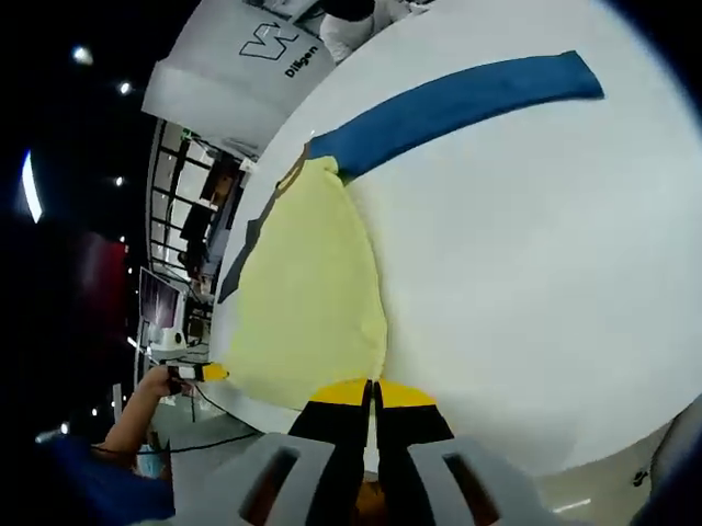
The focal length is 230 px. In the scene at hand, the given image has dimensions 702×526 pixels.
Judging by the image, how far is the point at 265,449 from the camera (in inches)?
1.94

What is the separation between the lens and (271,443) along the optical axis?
53mm

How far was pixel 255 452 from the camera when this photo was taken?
0.048m
